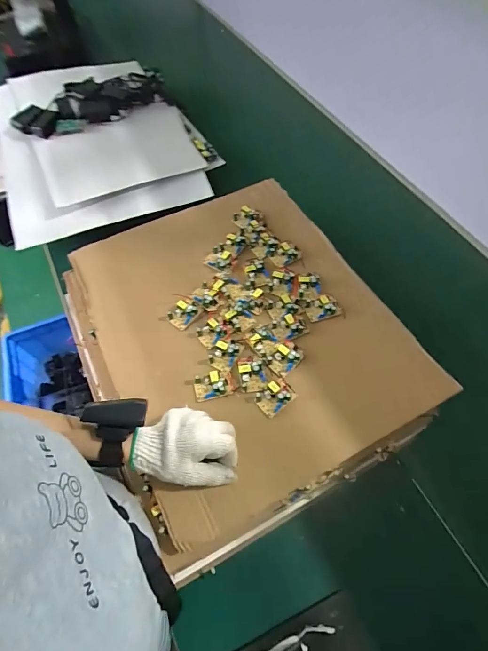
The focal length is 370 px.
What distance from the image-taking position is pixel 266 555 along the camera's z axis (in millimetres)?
519

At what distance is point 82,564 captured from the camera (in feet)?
0.828

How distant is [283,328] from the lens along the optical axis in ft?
1.836

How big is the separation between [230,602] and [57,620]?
35.8 centimetres

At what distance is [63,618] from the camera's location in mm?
214

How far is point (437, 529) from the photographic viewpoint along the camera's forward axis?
0.520m

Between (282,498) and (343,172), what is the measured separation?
1214 millimetres

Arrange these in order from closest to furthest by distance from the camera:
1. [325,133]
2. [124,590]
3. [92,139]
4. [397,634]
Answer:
[124,590]
[397,634]
[92,139]
[325,133]

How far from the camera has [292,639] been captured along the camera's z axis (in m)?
0.460

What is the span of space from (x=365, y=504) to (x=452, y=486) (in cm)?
28.9

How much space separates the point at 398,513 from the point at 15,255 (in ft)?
6.002

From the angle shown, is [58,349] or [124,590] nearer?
[124,590]

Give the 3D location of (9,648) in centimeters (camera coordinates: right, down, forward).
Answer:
(-11.1, 15.3, 17.8)

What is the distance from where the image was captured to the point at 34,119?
0.874m

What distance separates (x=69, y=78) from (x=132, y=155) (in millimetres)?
255

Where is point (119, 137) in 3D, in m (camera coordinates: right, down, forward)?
(-0.291, -0.440, 0.875)

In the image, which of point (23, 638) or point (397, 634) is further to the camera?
point (397, 634)

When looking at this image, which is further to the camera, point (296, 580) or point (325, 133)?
point (325, 133)

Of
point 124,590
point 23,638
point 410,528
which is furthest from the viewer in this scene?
point 410,528

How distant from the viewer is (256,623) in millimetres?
477

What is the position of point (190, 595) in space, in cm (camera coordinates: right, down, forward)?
(-7.2, 36.0, 49.9)

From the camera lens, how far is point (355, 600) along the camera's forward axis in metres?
0.484

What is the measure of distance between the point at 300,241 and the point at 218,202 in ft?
0.565
